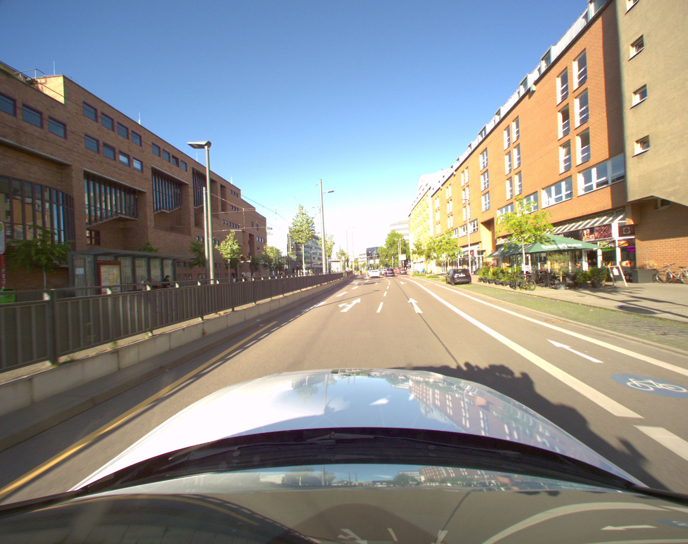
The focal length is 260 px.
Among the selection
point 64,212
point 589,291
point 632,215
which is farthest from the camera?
point 64,212

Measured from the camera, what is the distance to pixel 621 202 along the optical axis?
638 inches

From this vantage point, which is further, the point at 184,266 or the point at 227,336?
the point at 184,266

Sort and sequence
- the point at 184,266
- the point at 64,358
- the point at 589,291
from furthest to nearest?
1. the point at 184,266
2. the point at 589,291
3. the point at 64,358

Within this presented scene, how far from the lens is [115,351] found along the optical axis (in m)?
3.96

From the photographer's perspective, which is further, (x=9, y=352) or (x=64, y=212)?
(x=64, y=212)

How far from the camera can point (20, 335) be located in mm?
2915

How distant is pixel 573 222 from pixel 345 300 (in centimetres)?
2012

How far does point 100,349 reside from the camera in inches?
151

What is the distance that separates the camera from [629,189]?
14996 mm

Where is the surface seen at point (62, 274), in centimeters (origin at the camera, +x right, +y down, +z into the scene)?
(-2764, 36, 2486)

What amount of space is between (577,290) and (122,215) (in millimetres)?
44457

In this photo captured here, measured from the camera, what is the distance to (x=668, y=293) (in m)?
10.9

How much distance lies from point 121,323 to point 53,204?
29482mm

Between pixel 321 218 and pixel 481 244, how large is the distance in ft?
80.1

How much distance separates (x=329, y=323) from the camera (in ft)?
26.8

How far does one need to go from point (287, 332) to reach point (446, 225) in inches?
1942

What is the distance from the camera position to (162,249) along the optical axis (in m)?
36.1

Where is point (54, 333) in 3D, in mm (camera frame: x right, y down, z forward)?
(-3718, 781, 3252)

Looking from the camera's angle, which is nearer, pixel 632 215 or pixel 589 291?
pixel 589 291

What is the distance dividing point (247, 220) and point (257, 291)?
67613mm

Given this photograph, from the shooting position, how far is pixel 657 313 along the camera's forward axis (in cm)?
752

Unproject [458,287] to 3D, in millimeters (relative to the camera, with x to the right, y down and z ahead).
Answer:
(9575, 1427, 22398)
